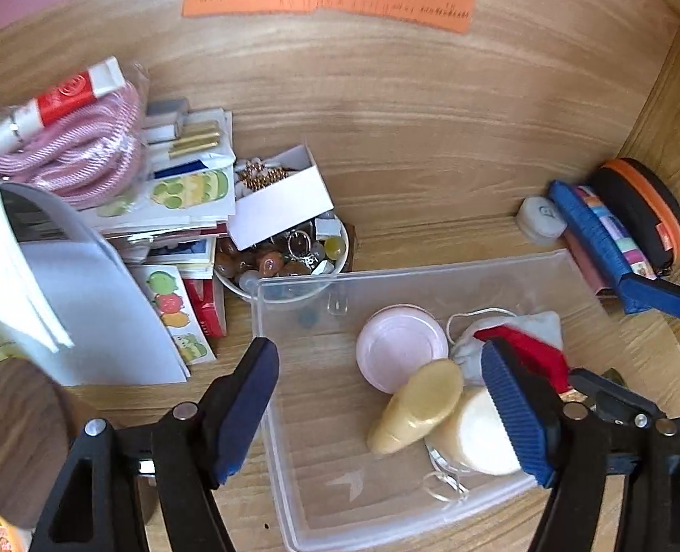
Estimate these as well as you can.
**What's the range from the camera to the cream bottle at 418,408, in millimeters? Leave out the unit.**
137

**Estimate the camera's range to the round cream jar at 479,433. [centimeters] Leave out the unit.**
15.9

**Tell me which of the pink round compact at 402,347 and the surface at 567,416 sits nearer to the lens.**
surface at 567,416

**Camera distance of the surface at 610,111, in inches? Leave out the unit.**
11.2

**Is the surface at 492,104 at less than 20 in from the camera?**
yes

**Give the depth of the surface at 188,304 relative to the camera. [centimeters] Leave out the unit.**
19.2

